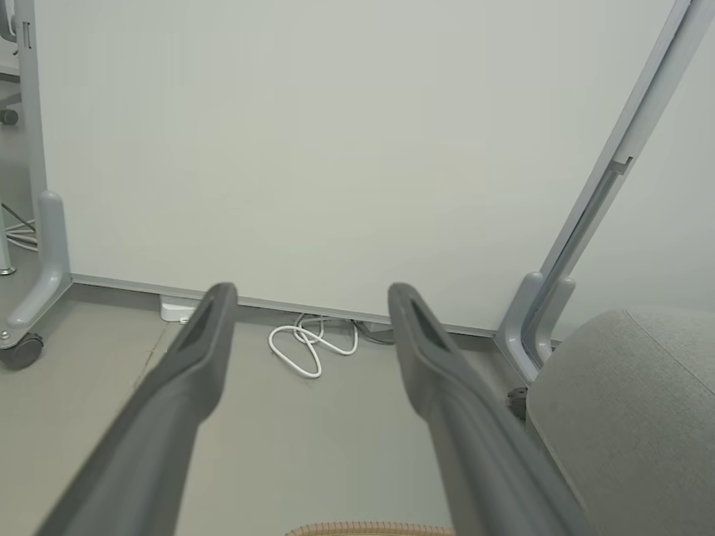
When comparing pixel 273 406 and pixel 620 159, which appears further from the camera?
pixel 620 159

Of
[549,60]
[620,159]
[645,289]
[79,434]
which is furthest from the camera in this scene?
[645,289]

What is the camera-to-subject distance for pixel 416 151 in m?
0.72

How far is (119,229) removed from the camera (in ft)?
2.39

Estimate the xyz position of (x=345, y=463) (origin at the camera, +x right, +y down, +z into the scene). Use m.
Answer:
(-0.019, 0.313, 0.649)

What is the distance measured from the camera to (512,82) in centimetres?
68.6

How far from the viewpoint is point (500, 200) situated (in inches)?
31.21

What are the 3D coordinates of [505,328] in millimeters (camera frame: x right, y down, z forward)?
(334, 138, 948)

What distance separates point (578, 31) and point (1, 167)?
171.8 cm

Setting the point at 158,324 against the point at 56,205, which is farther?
the point at 158,324

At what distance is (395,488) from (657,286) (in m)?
0.75

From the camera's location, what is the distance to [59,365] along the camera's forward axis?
0.66 m

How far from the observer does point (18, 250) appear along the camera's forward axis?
35.53 inches

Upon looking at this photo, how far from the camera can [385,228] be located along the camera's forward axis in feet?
2.60

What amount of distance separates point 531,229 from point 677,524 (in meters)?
0.54

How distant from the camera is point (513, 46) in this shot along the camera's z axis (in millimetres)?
657

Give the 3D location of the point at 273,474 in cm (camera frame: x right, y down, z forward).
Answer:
(-12.6, 31.0, 59.8)

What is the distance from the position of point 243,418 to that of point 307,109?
52.7cm

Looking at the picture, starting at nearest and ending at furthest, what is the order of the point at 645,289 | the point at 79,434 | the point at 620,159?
1. the point at 79,434
2. the point at 620,159
3. the point at 645,289

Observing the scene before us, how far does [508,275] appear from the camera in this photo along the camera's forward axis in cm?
88.5

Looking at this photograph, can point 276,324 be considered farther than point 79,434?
Yes

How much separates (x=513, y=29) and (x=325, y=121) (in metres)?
0.33

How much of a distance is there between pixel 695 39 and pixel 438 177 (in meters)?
0.47
